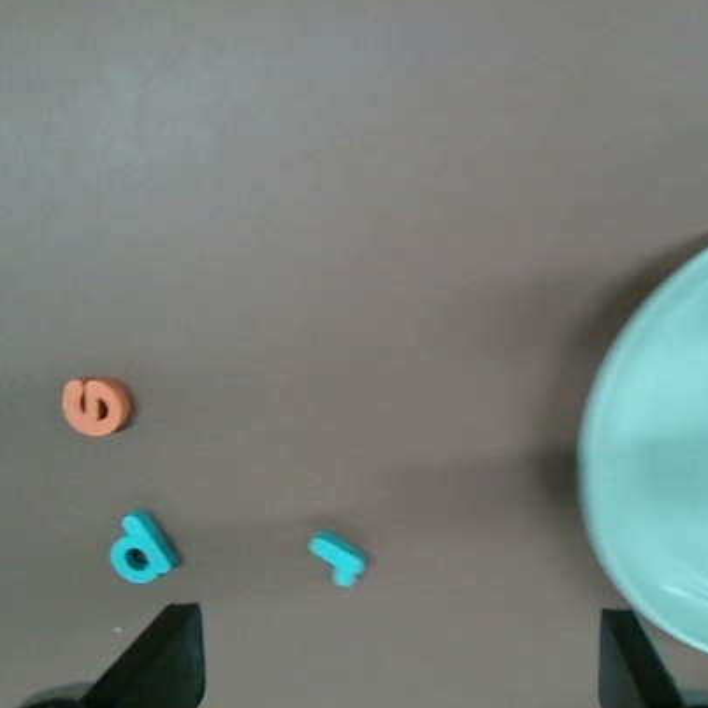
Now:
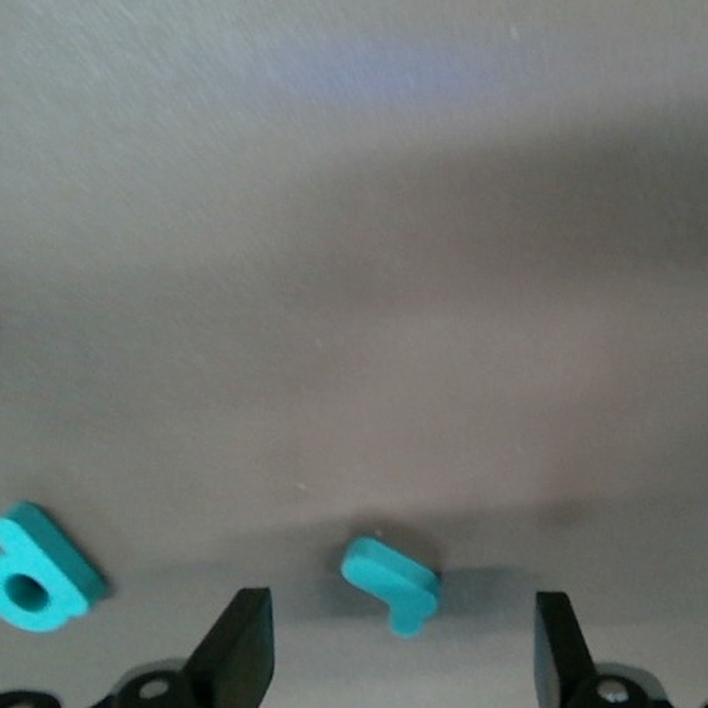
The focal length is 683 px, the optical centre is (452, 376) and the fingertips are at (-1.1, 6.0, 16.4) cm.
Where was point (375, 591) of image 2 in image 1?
[327, 558]
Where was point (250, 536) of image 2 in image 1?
[261, 527]
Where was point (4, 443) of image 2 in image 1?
[136, 475]
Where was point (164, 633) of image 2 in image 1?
[208, 588]
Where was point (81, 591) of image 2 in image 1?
[167, 559]
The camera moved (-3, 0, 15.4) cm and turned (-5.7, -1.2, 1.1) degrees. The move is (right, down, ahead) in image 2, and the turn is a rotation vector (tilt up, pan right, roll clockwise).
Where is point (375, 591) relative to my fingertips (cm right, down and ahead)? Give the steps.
Match in image 1: (327, 558)
Lens distortion: small
Without the rotation = (327, 558) rotated by (5.7, 1.2, -1.1) degrees = (347, 489)
Parallax in y = 489 - 591 = -102 px
Pixels from centre = 489 - 376 = 113 px
Depth = (focal length · move down - pixels from centre · move ahead) / parallax = (683 · 0 - 113 · 15.4) / (-102) = (0 - 1740.2) / (-102) = -1740.2 / (-102) = 17.1 cm
Right of the camera = (x - centre x) · depth / focal length = (375 - 452) · 17.1 / 683 = -1.9 cm
Down from the camera = (y - centre y) · depth / focal length = (591 - 376) · 17.1 / 683 = 5.4 cm
From the fingertips = (right, down, depth) - fingertips = (-1.9, 5.4, 17.1) - (-1.1, 6.0, 16.4) = (-0.8, -0.6, 0.7) cm
Is that point where the fingertips would close? maybe
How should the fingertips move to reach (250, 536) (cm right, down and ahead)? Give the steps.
Match in image 1: (261, 527)
Lens distortion: small
Without the rotation = (261, 527) rotated by (5.7, 1.2, -1.1) degrees = (282, 460)
Parallax in y = 460 - 536 = -76 px
Pixels from centre = 460 - 376 = 84 px
Depth = (focal length · move down - pixels from centre · move ahead) / parallax = (683 · 0 - 84 · 15.4) / (-76) = (0 - 1293.6) / (-76) = -1293.6 / (-76) = 17.0 cm
Right of the camera = (x - centre x) · depth / focal length = (250 - 452) · 17.0 / 683 = -5.0 cm
Down from the camera = (y - centre y) · depth / focal length = (536 - 376) · 17.0 / 683 = 4.0 cm
From the fingertips = (right, down, depth) - fingertips = (-5.0, 4.0, 17.0) - (-1.1, 6.0, 16.4) = (-3.9, -2.0, 0.6) cm
Is that point where the fingertips would close? no
